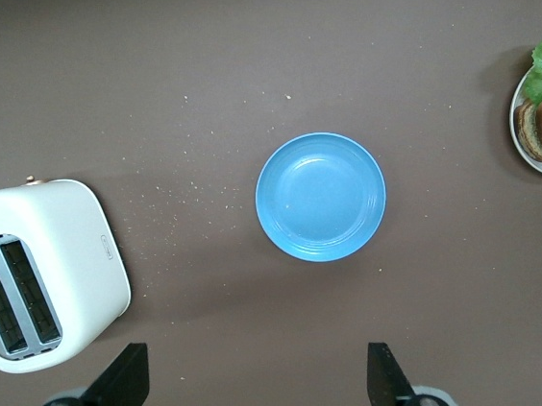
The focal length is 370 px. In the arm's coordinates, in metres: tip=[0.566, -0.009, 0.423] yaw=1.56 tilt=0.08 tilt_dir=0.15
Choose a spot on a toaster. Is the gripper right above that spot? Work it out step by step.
Toaster: pixel (50, 278)
Spot straight below the gripper: (272, 204)
Error right in the picture ~ -0.258 m
Error up in the picture ~ -0.056 m
Picture right, in the arm's axes = (cos(yaw), sin(yaw)) = (cos(1.56), sin(1.56)) = (0.011, 1.000)
Picture up, in the arm's axes = (-sin(yaw), cos(yaw)) = (-1.000, 0.011)
Move = error right * picture right + error up * picture up = -0.258 * (0.011, 1.000) + (-0.056) * (-1.000, 0.011) = (0.053, -0.259) m
Target = tip + move = (0.566, -0.009) + (0.053, -0.259) = (0.619, -0.268) m
Length of the move = sqrt(0.053**2 + (-0.259)**2) = 0.264 m
Lined up (within 0.02 m)? 0.264 >= 0.02, so no
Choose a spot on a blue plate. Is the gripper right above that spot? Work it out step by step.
Blue plate: pixel (321, 192)
Spot straight below the gripper: (272, 204)
Error right in the picture ~ 0.076 m
Error up in the picture ~ 0.017 m
Picture right, in the arm's axes = (cos(yaw), sin(yaw)) = (cos(1.56), sin(1.56)) = (0.011, 1.000)
Picture up, in the arm's axes = (-sin(yaw), cos(yaw)) = (-1.000, 0.011)
Move = error right * picture right + error up * picture up = 0.076 * (0.011, 1.000) + 0.017 * (-1.000, 0.011) = (-0.016, 0.076) m
Target = tip + move = (0.566, -0.009) + (-0.016, 0.076) = (0.550, 0.067) m
Length of the move = sqrt((-0.016)**2 + 0.076**2) = 0.078 m
Lined up (within 0.02 m)? 0.078 >= 0.02, so no
